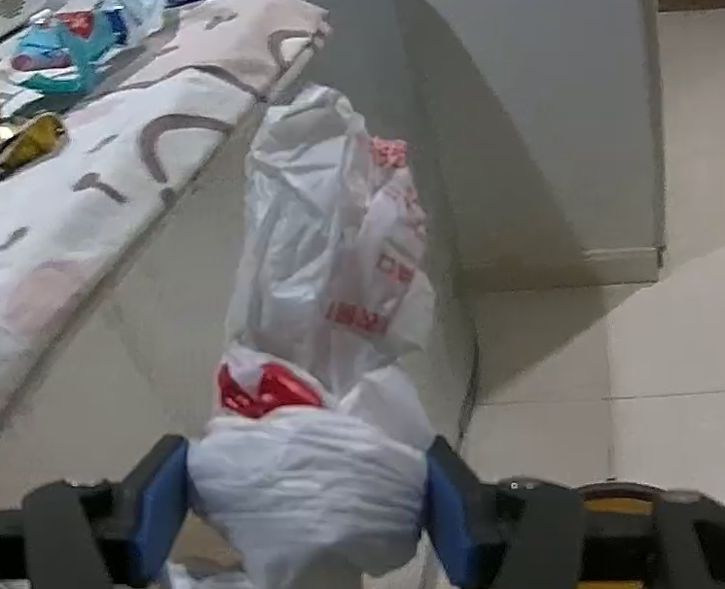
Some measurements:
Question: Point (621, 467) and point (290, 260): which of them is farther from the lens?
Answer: Point (621, 467)

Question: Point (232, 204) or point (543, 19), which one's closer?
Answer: Point (232, 204)

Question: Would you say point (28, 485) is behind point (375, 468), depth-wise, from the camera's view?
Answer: Yes

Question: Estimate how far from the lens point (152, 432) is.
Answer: 38 cm

